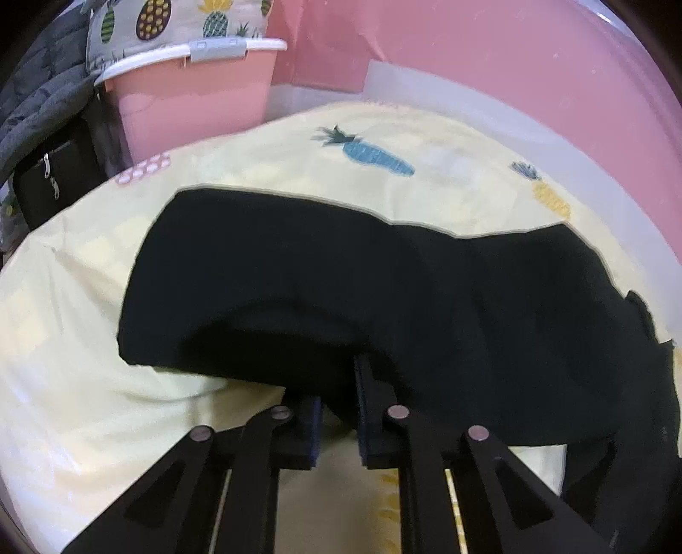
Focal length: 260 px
Of point (372, 190) and the pink bin seen at (192, 102), the one with the larger depth is the pink bin seen at (192, 102).
Of point (318, 174) and point (313, 119), the one with the larger depth is point (313, 119).
Of point (408, 181) and point (543, 223), the one with the larger depth is point (543, 223).
From where the picture was taken, point (428, 203) is about two hundred eight millimetres away.
Point (308, 168) has a depth from the camera of two hundred eight millimetres.
